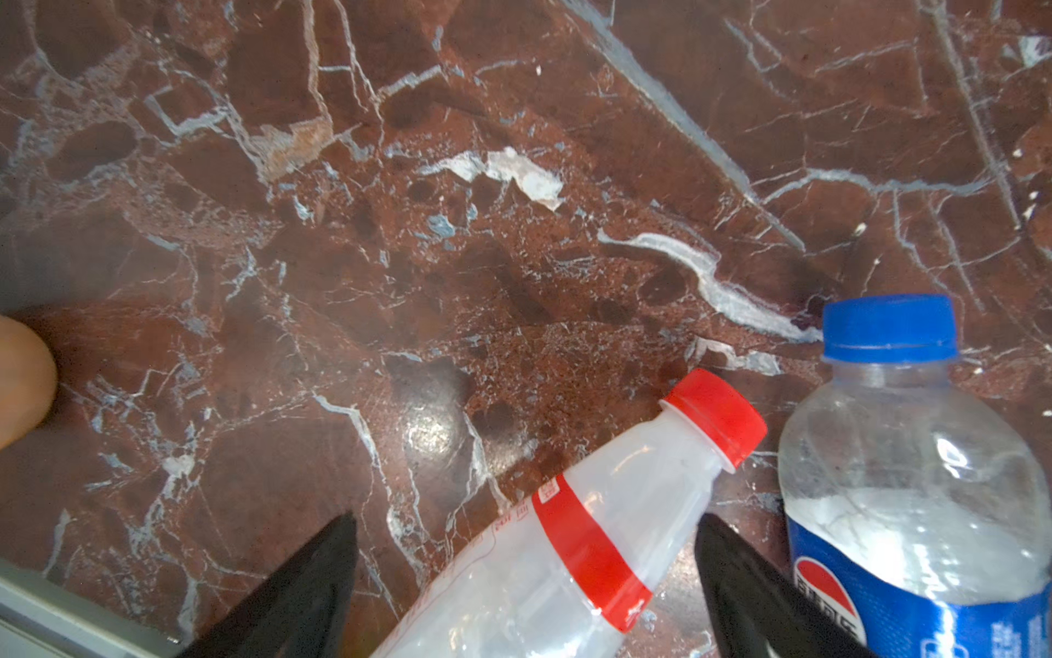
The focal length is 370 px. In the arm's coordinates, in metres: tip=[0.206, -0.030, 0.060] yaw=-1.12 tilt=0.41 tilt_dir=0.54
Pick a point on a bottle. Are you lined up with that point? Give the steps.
Bottle: at (549, 583)
Going straight down, the gripper lands at: (525, 452)
Gap right in the image: about 0.008 m
Gap up in the image: about -0.023 m
Image right, in the arm's axes = (cos(yaw), sin(yaw)) = (cos(-1.12), sin(-1.12)) = (0.436, -0.900)
Image up, in the arm's axes = (-sin(yaw), cos(yaw)) = (0.900, 0.436)
Move = gap right * image right + gap up * image up = 0.008 * (0.436, -0.900) + (-0.023) * (0.900, 0.436) = (-0.017, -0.017) m
Target = tip + move = (0.206, -0.030) + (-0.017, -0.017) = (0.189, -0.047) m
Length of the move = sqrt((-0.017)^2 + (-0.017)^2) = 0.024 m
Lined up (within 0.02 m)? 0.024 >= 0.02, so no
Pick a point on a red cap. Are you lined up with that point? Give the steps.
Red cap: at (703, 396)
Going straight down, the gripper lands at: (525, 452)
Gap right in the image: about 0.060 m
Gap up in the image: about 0.028 m
Image right, in the arm's axes = (cos(yaw), sin(yaw)) = (cos(-1.12), sin(-1.12)) = (0.436, -0.900)
Image up, in the arm's axes = (-sin(yaw), cos(yaw)) = (0.900, 0.436)
Move = gap right * image right + gap up * image up = 0.060 * (0.436, -0.900) + 0.028 * (0.900, 0.436) = (0.051, -0.042) m
Target = tip + move = (0.206, -0.030) + (0.051, -0.042) = (0.257, -0.072) m
Length of the move = sqrt(0.051^2 + (-0.042)^2) = 0.066 m
Lined up (within 0.02 m)? 0.066 >= 0.02, so no
